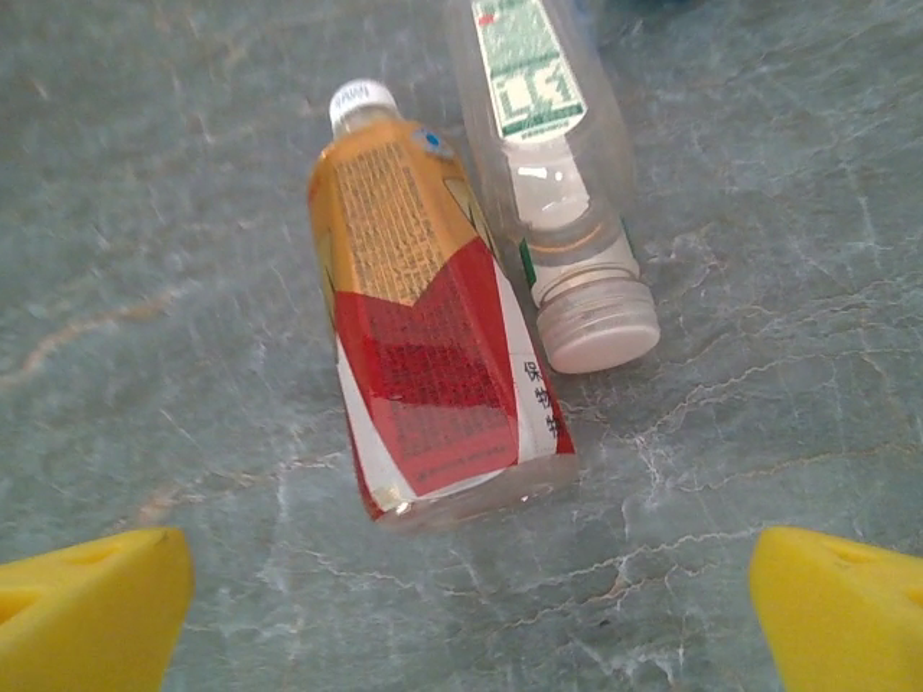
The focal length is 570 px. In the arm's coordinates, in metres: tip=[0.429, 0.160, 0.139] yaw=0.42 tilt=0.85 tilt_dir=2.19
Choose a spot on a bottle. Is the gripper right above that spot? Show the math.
Bottle: at (459, 433)
Where the gripper would land: (541, 559)
Offset right in the picture ≈ -0.015 m
Offset up in the picture ≈ 0.032 m
Picture right, in the arm's axes = (cos(yaw), sin(yaw)) = (cos(0.42), sin(0.42)) = (0.913, 0.408)
Picture up, in the arm's axes = (-sin(yaw), cos(yaw)) = (-0.408, 0.913)
Move = offset right × picture right + offset up × picture up = -0.015 × (0.913, 0.408) + 0.032 × (-0.408, 0.913) = (-0.027, 0.023) m
Target = tip + move = (0.429, 0.160) + (-0.027, 0.023) = (0.402, 0.183) m
Distance to move = √((-0.027)² + 0.023²) = 0.035 m
Lined up (within 0.02 m)? 0.035 ≥ 0.02, so no
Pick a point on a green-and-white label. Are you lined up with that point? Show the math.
Green-and-white label: at (537, 97)
Where the gripper would land: (541, 559)
Offset right in the picture ≈ 0.012 m
Offset up in the picture ≈ 0.154 m
Picture right, in the arm's axes = (cos(yaw), sin(yaw)) = (cos(0.42), sin(0.42)) = (0.913, 0.408)
Picture up, in the arm's axes = (-sin(yaw), cos(yaw)) = (-0.408, 0.913)
Move = offset right × picture right + offset up × picture up = 0.012 × (0.913, 0.408) + 0.154 × (-0.408, 0.913) = (-0.052, 0.145) m
Target = tip + move = (0.429, 0.160) + (-0.052, 0.145) = (0.377, 0.305) m
Distance to move = √((-0.052)² + 0.145²) = 0.154 m
Lined up (within 0.02 m)? 0.154 ≥ 0.02, so no
